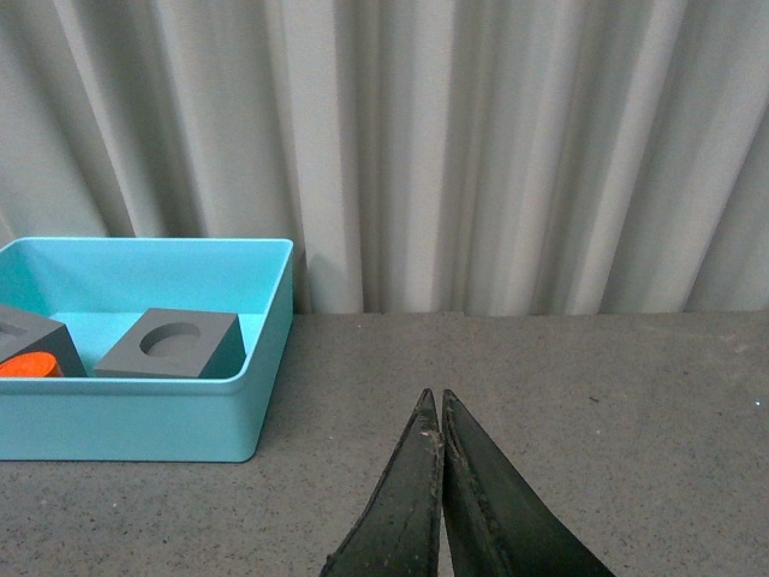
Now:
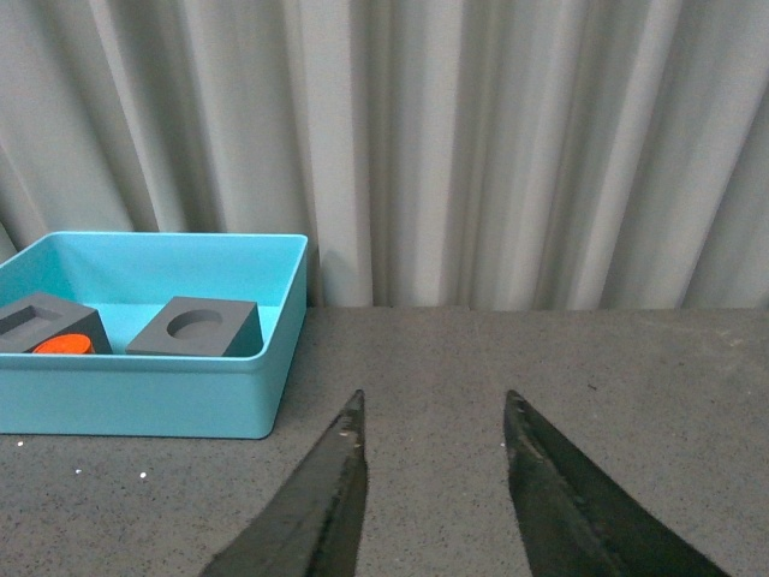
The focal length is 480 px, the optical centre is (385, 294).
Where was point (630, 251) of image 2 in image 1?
[631, 253]
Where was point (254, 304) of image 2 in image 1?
[235, 316]
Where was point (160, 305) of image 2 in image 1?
[135, 316]
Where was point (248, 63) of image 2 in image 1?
[225, 56]
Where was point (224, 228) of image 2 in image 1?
[204, 232]
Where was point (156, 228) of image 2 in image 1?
[132, 233]
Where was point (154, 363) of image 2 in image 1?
[123, 386]
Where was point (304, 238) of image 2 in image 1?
[289, 243]
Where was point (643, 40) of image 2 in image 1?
[648, 31]
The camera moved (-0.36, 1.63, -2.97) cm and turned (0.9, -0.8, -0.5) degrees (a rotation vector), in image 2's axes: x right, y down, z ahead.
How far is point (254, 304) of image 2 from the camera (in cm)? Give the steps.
Match in image 1: (235, 316)
Lens distortion: small
Corrected for the turn = (235, 316) rotated by (-0.9, 0.8, 0.5) degrees = (242, 322)
Parallax in y = 322 - 304 = 18 px
Pixels from centre = 322 - 294 = 28 px
Depth = (focal length * move down - pixels from centre * move ahead) / parallax = (480 * 1.63 - 28 * (-2.97)) / 18 = (782.4 - (-83.16)) / 18 = 865.56 / 18 = 48.1 cm
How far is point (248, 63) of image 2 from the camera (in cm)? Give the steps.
Match in image 1: (225, 56)
Lens distortion: small
Corrected for the turn = (225, 56) rotated by (-0.9, 0.8, 0.5) degrees = (236, 65)
Parallax in x = 236 - 248 = -12 px
Pixels from centre = 236 - 385 = -149 px
Depth = (focal length * move right - pixels from centre * move ahead) / parallax = (480 * (-0.36) - (-149) * (-2.97)) / (-12) = (-172.8 - 442.53) / (-12) = -615.33 / (-12) = 51.3 cm
